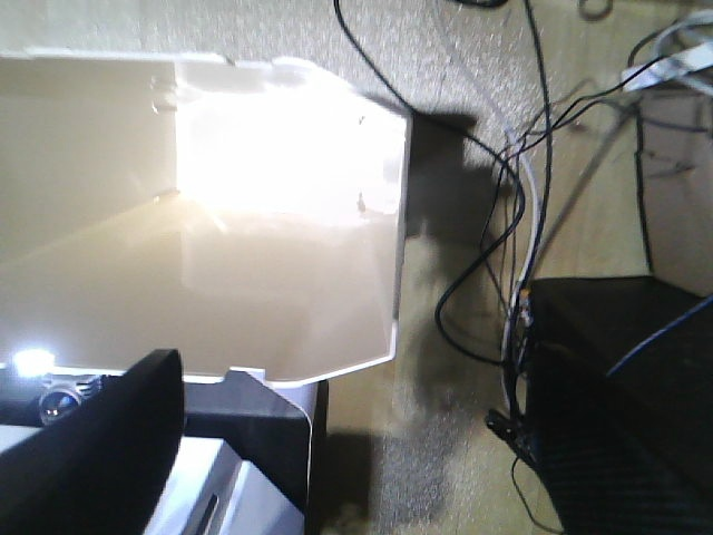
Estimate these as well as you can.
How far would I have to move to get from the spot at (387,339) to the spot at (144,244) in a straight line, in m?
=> 0.31
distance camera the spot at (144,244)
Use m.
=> 0.55
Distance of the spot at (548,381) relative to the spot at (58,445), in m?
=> 0.09
